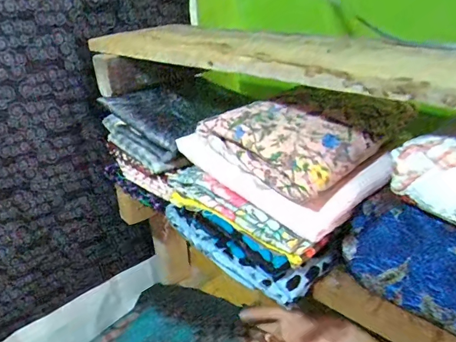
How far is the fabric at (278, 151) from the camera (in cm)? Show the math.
Endpoints: (201, 121), (349, 173)
True size ≈ 17.0 cm
Size in the image = √((349 − 201)² + (173 − 121)²) = 157 px
Focal length ≈ 410 px
Distance from the camera = focal length × true size / size in the image = 410 × 17.0 / 157 = 44.4 cm
